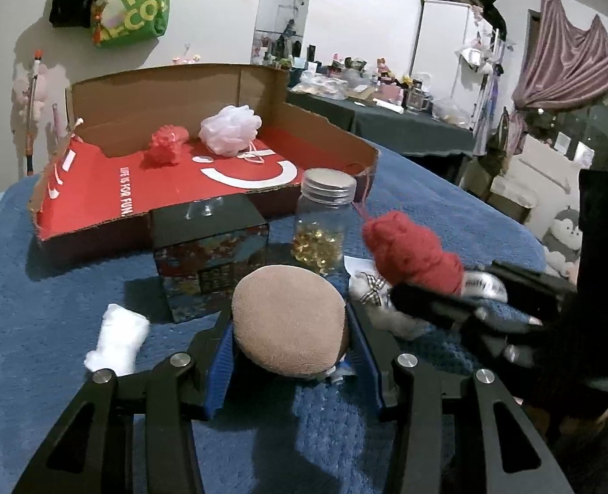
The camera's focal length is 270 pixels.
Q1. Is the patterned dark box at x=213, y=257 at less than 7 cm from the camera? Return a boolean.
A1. False

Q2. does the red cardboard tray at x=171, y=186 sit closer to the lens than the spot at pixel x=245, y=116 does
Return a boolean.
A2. True

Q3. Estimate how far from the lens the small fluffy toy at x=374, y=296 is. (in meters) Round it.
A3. I'd say 0.19 m.

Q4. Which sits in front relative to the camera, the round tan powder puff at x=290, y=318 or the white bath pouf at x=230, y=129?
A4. It looks like the round tan powder puff is nearer.

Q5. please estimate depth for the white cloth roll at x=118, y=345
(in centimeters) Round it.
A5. That's 12 cm.

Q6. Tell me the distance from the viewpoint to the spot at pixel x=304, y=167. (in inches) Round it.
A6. The spot at pixel x=304, y=167 sits about 15 in away.

